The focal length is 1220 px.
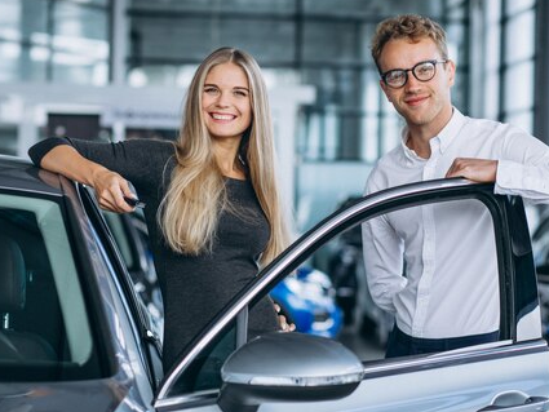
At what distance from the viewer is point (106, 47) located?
2722 centimetres

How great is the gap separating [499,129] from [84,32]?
24.4 metres

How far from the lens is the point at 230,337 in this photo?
274 cm

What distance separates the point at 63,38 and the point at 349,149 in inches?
265

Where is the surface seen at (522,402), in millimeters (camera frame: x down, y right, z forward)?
(411, 519, 2555)

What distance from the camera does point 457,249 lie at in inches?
113

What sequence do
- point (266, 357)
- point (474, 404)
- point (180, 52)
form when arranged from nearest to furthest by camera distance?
point (266, 357)
point (474, 404)
point (180, 52)

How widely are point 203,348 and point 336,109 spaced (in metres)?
25.5

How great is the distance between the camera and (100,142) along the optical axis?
3088 millimetres

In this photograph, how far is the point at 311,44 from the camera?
27.7m

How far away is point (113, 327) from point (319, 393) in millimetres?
529

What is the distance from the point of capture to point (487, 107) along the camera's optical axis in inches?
1102

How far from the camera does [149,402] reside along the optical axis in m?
2.30

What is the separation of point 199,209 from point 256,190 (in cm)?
27

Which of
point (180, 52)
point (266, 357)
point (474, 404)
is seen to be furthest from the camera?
point (180, 52)

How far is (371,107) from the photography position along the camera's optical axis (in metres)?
27.6

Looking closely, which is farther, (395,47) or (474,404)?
(395,47)

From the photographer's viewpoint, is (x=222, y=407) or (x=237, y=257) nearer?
(x=222, y=407)

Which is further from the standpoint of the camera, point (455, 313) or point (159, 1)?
point (159, 1)

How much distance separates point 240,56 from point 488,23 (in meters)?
25.6

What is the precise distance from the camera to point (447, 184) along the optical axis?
2.62 m

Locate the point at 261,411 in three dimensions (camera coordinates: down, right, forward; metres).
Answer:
(0.39, -0.02, 2.33)

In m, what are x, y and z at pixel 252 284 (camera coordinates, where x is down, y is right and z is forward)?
(0.15, -0.04, 2.34)
